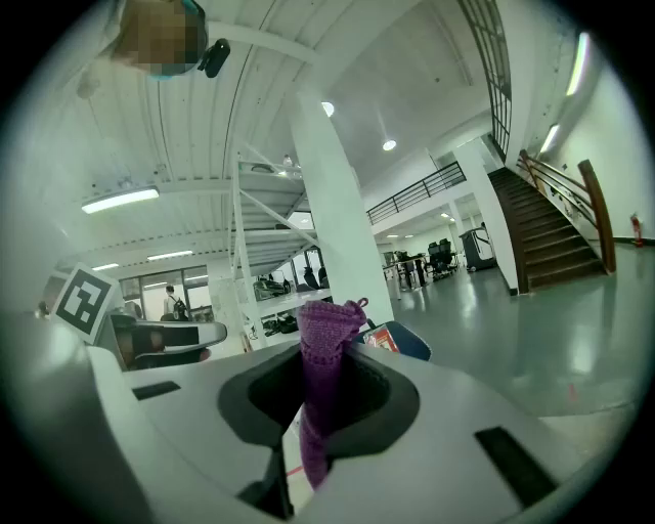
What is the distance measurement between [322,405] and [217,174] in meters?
2.553

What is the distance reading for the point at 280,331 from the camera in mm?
1520

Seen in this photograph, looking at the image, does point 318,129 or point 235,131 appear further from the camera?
point 235,131

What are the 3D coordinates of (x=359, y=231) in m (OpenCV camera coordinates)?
(0.191, -0.179, 0.827)

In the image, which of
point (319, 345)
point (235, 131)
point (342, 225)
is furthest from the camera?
point (235, 131)

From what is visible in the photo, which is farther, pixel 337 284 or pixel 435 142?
pixel 435 142

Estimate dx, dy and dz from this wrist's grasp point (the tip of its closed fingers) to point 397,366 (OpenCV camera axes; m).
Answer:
(0.042, -0.003, -0.043)

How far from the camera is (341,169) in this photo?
86.1cm

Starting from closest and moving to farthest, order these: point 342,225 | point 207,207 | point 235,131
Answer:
point 342,225 < point 235,131 < point 207,207

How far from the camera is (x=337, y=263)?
31.52 inches

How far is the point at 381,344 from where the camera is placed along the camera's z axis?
0.437 meters

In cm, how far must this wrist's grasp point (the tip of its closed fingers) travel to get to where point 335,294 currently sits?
74.5

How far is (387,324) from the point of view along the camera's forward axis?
696 mm

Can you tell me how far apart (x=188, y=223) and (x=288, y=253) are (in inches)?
110.84

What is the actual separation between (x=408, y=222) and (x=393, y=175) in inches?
75.64

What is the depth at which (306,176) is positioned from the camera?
0.893 meters

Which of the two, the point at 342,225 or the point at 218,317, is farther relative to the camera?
the point at 218,317

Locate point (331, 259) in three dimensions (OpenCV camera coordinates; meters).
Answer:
(0.034, -0.027, 0.829)

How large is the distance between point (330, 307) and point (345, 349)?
0.027 m

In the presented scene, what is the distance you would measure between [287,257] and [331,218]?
3.077 feet

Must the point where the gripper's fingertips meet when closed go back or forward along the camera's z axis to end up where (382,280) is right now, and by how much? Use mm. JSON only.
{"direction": "forward", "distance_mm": 728}

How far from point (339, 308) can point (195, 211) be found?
344.6cm

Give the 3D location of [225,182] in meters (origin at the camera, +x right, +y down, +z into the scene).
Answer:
(-1.439, -1.190, 1.872)

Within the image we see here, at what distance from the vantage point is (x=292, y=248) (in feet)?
4.238

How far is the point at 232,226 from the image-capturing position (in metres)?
1.366

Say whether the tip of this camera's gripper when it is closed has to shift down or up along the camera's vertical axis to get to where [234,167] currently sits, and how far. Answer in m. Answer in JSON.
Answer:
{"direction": "up", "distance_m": 0.586}

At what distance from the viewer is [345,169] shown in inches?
34.58
